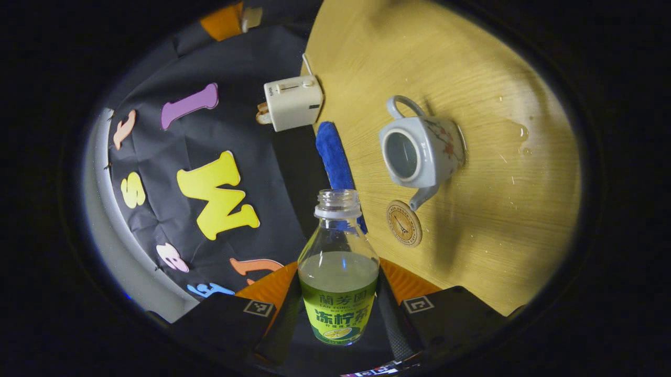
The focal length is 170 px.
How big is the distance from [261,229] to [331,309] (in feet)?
1.798

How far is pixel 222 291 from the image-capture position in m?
0.574

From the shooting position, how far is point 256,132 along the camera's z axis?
49.2 cm

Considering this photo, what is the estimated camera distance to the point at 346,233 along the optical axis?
0.338ft

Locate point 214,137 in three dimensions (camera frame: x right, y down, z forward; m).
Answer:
(-0.429, -0.215, 0.448)

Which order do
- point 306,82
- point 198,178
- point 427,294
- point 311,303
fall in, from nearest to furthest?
point 427,294
point 311,303
point 306,82
point 198,178

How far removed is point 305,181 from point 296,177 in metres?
0.036

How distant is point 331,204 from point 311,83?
1.293 ft

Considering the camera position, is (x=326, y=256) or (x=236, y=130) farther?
(x=236, y=130)

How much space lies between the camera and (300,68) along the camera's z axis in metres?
0.466

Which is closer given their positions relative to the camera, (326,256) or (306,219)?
(326,256)

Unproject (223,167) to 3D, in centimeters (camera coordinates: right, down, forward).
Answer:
(-38.6, -8.9, 47.6)

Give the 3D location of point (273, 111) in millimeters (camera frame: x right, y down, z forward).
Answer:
(-149, -218, 343)

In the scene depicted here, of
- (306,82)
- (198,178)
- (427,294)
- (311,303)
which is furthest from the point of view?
(198,178)

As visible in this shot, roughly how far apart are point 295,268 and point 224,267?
72.9 centimetres

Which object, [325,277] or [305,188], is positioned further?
[305,188]

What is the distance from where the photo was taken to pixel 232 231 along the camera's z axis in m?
0.528

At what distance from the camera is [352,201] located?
0.105m

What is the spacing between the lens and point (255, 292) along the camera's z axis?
0.246 feet

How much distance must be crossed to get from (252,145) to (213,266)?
655 mm

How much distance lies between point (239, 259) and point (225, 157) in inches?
18.66

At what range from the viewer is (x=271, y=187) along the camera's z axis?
0.541m

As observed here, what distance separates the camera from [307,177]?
0.577 meters
